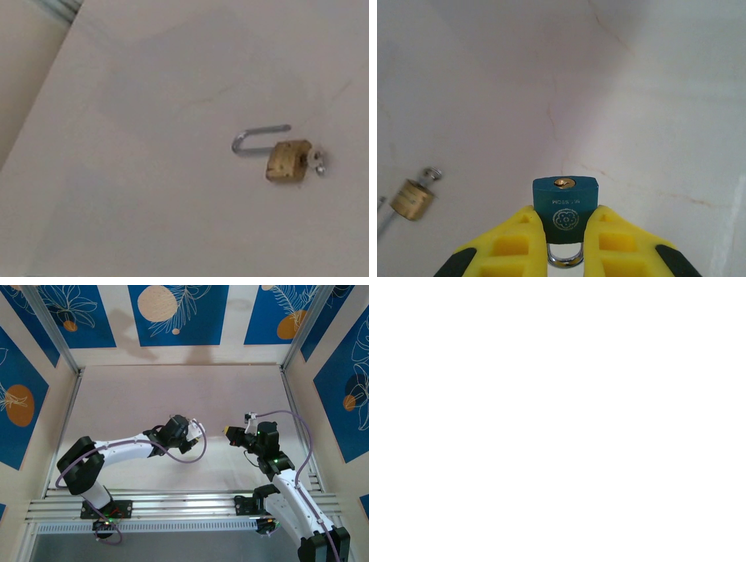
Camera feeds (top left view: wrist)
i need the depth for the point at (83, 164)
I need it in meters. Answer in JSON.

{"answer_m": 0.613}

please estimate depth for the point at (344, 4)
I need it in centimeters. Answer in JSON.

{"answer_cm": 41.1}

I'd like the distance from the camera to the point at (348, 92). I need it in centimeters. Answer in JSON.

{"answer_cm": 35.9}

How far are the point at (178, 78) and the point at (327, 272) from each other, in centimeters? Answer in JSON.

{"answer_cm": 30.4}

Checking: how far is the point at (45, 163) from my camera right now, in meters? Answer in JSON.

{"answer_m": 0.699}

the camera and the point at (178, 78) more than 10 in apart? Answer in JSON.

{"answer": true}

